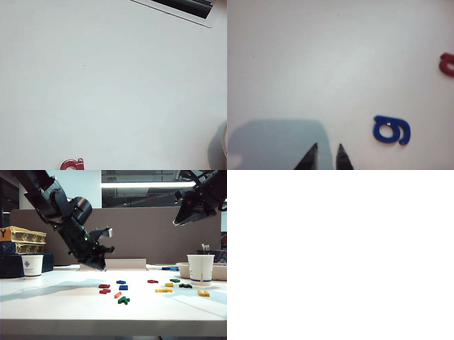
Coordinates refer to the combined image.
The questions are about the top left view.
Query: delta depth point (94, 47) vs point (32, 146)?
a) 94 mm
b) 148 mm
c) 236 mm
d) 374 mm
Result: a
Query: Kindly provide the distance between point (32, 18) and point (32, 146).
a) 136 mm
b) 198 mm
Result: b
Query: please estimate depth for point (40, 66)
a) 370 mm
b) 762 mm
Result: a
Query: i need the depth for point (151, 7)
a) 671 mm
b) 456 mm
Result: b
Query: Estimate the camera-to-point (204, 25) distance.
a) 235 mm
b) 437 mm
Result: b
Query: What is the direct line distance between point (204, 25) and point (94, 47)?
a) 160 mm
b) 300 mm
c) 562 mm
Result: a
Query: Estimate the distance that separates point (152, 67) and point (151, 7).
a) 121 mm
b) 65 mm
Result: a
